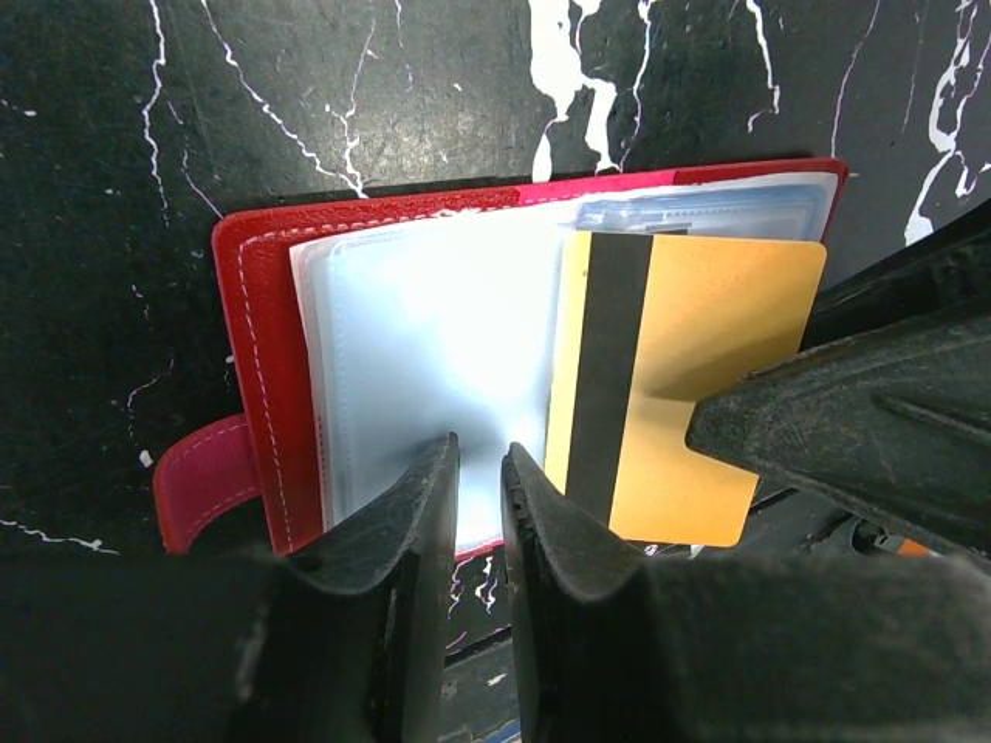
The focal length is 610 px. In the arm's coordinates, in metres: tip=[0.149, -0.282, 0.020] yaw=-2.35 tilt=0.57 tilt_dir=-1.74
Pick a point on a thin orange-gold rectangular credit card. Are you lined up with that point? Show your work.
Thin orange-gold rectangular credit card: pixel (669, 318)
Going straight down, the gripper lands at: (476, 452)
Error right in the image: about 0.042 m
Error up in the image: about 0.033 m
Image right, in the arm's axes = (cos(yaw), sin(yaw)) = (cos(-2.35), sin(-2.35)) = (-0.703, -0.711)
Image up, in the arm's axes = (-sin(yaw), cos(yaw)) = (0.711, -0.703)
Move = error right * image right + error up * image up = 0.042 * (-0.703, -0.711) + 0.033 * (0.711, -0.703) = (-0.006, -0.053) m
Goal = tip + move = (0.149, -0.282) + (-0.006, -0.053) = (0.143, -0.335) m
Distance to move = sqrt((-0.006)^2 + (-0.053)^2) = 0.053 m
Lined up (within 0.02 m)? 0.053 >= 0.02, so no
